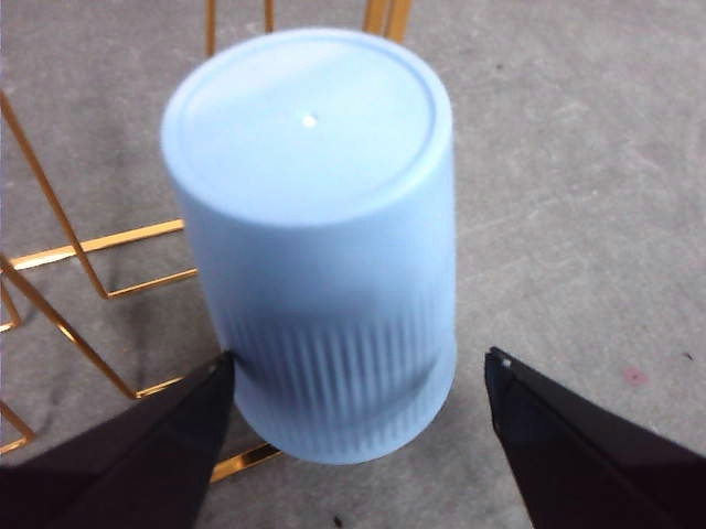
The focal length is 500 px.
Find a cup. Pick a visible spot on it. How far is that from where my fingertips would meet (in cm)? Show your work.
Where the fingertips would meet: at (360, 366), depth ≈ 13.3 cm
Cup: at (321, 220), depth ≈ 8.5 cm
Ahead = object depth - fingertip depth = 8.5 - 13.3 = -4.8 cm
Right of the fingertips ≈ -0.7 cm
Down from the fingertips ≈ -3.4 cm
Total distance = sqrt(ahead^2 + right^2 + down^2) = sqrt((-4.8)^2 + (-0.7)^2 + (-3.4)^2) = 5.9 cm
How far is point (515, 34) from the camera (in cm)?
44.6
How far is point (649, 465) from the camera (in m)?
0.075
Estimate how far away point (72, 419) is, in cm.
20.0
